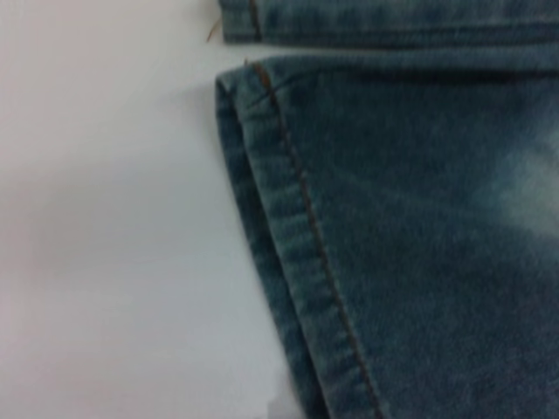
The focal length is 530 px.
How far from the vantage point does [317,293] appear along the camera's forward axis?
0.205 m

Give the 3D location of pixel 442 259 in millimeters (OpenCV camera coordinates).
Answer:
(63, 18, 201)

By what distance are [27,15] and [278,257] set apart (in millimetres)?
160

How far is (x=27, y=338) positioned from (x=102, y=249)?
0.045 meters

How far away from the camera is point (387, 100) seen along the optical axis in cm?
21.5

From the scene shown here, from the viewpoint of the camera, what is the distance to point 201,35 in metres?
0.234

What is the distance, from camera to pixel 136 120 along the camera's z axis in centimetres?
22.9

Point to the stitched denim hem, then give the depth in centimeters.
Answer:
(297, 262), 20.8 centimeters

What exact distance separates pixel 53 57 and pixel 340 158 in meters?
0.135

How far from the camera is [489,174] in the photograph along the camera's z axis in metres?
0.209

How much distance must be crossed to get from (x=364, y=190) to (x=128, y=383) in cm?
11.8

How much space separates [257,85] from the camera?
20.8 centimetres

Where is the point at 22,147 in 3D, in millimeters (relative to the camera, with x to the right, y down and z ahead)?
(-108, -28, 231)

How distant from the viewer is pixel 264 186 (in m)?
0.212

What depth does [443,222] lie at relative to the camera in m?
0.204
